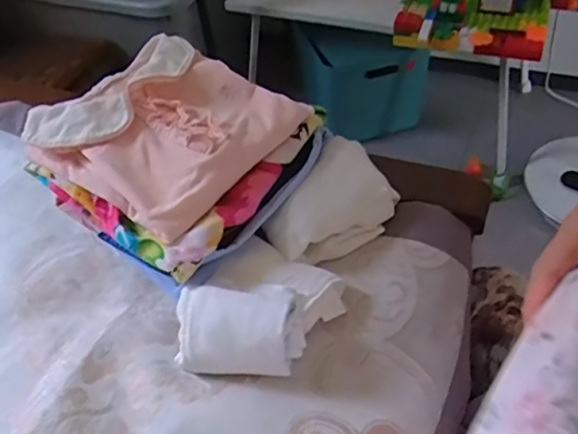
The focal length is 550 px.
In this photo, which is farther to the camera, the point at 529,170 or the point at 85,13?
the point at 85,13

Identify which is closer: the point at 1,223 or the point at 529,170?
the point at 1,223

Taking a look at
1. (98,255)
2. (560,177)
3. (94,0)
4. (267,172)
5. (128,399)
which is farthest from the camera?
(94,0)

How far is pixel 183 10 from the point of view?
1.219 metres

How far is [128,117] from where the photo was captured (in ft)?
1.701

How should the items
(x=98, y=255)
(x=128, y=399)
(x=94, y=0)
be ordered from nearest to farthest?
(x=128, y=399), (x=98, y=255), (x=94, y=0)

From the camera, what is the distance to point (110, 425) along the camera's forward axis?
427mm

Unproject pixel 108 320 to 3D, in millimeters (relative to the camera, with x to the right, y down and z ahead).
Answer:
(-160, 92, 490)

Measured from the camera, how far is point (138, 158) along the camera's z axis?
1.627 feet

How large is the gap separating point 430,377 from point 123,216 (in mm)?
296

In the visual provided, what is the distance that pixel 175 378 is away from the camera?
1.465 feet

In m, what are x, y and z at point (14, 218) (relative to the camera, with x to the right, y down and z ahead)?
(-0.286, 0.002, 0.575)

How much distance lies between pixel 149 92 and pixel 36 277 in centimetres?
20.9

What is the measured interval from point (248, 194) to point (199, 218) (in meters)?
0.050

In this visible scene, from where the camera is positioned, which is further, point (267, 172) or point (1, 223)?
point (1, 223)

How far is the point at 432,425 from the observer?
417mm

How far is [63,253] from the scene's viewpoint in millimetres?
547

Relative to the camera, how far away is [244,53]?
124.4 centimetres

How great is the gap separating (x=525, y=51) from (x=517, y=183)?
318mm

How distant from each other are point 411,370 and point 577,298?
17.6cm

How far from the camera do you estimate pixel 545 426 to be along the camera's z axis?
231mm

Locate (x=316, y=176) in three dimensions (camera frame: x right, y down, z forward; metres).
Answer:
(0.026, -0.038, 0.516)

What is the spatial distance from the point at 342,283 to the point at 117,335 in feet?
0.653
